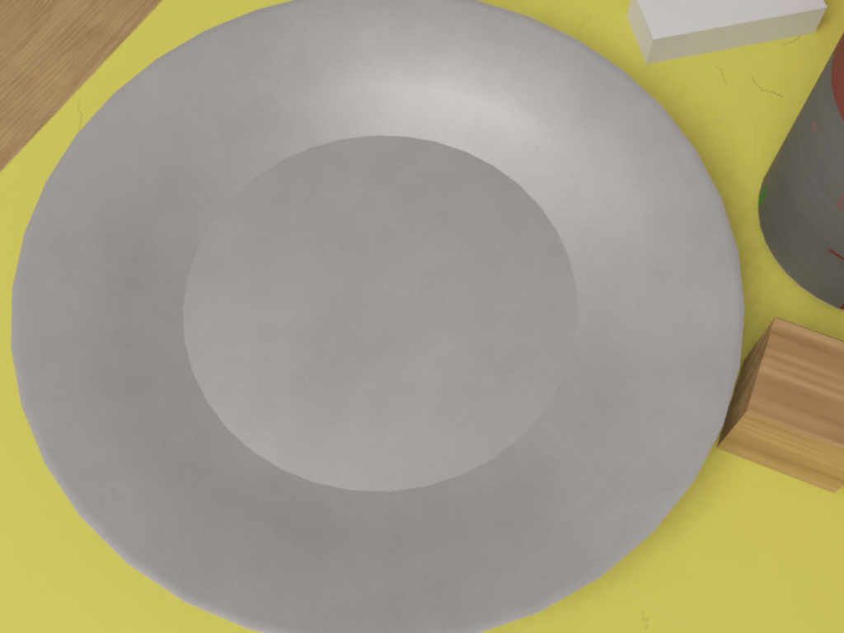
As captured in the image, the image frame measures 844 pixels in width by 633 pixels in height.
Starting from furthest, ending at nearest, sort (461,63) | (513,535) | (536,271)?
(461,63)
(536,271)
(513,535)

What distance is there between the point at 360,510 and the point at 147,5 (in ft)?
4.431

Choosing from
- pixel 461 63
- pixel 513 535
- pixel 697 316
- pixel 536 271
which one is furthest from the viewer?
pixel 461 63

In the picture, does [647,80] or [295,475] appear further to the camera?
[647,80]

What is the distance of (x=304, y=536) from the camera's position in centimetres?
30.4

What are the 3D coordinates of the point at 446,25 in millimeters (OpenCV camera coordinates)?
(9, -103, 371)

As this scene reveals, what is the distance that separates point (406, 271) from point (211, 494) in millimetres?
97

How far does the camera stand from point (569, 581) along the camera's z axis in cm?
28.5

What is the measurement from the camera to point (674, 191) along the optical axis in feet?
1.124

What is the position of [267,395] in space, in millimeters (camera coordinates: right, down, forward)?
(-49, 25, 329)

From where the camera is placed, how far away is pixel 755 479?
32.2 centimetres

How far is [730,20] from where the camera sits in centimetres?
38.1

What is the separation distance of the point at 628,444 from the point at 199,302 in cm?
14.4

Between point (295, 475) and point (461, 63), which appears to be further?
point (461, 63)

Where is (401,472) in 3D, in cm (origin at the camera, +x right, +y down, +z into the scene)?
(-0.6, 4.8, 31.9)

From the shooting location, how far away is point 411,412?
0.327m

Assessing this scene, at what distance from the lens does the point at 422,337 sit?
1.109 ft

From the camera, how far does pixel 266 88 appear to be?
1.208 feet

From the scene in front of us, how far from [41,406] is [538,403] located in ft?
0.492

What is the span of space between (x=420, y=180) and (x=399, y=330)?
0.190 ft

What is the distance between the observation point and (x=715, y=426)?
304 millimetres
